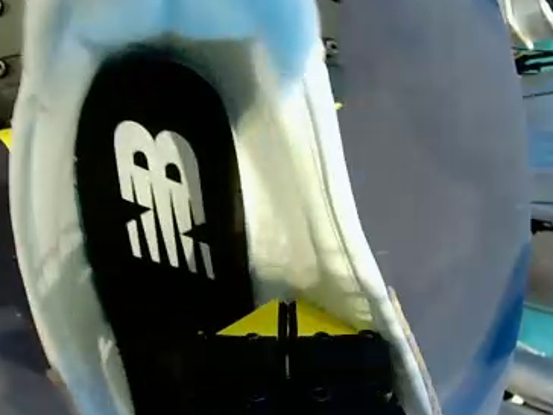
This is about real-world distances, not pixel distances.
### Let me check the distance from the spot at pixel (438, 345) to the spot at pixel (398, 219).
5.1 inches

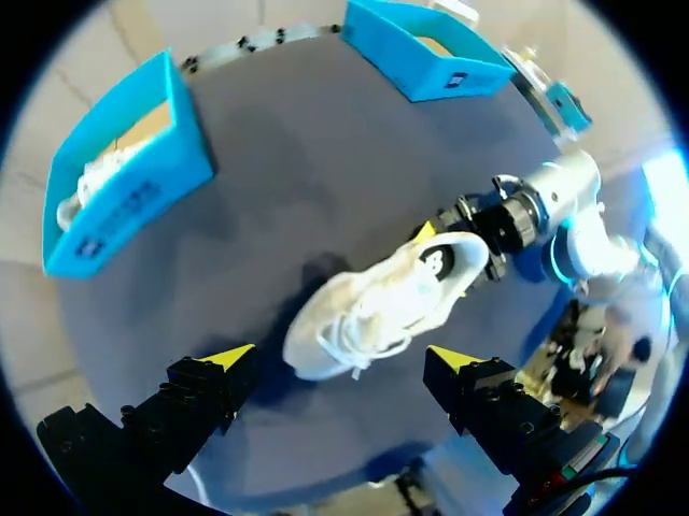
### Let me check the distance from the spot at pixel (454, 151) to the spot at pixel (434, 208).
6.0 inches

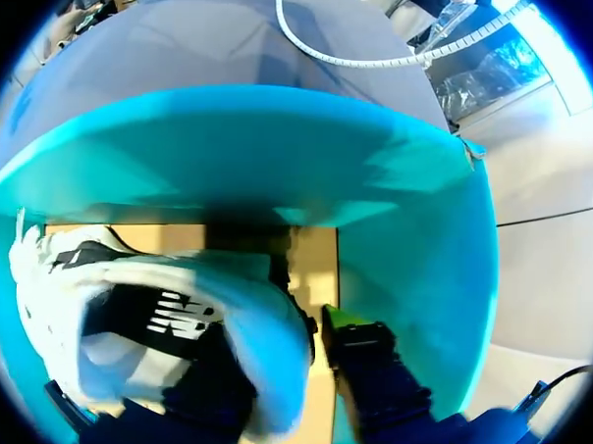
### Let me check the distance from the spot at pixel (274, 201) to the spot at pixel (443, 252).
3.1 inches

